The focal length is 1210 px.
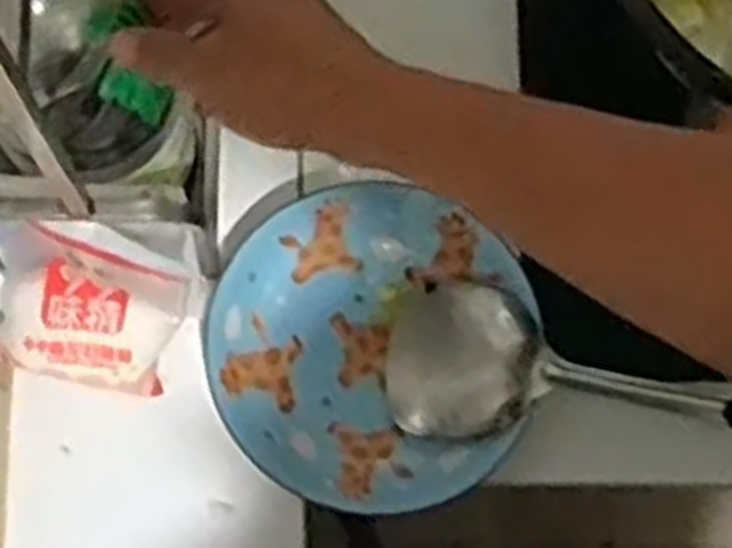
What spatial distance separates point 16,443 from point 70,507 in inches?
2.02

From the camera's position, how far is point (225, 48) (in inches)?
18.95

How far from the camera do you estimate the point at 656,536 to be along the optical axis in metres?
1.503

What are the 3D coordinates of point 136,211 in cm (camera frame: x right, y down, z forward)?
(-11.8, -3.2, 61.4)

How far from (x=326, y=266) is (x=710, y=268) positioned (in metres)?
0.367

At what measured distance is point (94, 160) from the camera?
2.033ft

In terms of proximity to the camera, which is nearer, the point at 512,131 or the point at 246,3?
the point at 512,131

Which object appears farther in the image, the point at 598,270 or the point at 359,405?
the point at 359,405

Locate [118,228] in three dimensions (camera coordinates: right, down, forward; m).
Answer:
(-0.127, -0.023, 0.612)

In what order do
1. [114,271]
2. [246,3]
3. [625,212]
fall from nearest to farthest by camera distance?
1. [625,212]
2. [246,3]
3. [114,271]

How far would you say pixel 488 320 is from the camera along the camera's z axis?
755 mm

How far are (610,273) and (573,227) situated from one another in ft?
0.069

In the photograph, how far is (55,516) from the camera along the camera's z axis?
720mm

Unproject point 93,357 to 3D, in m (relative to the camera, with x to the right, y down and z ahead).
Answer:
(-0.160, 0.049, 0.698)

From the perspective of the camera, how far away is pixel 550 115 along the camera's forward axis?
1.427 feet

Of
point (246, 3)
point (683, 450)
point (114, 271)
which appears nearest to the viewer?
point (246, 3)

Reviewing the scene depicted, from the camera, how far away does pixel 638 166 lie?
42.0 cm

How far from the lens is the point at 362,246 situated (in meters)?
0.757

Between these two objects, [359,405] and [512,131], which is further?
[359,405]

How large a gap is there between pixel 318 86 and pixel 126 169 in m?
0.201

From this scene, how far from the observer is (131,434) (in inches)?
29.19

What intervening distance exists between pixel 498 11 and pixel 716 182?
1.431 ft

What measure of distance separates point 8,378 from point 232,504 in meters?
0.155
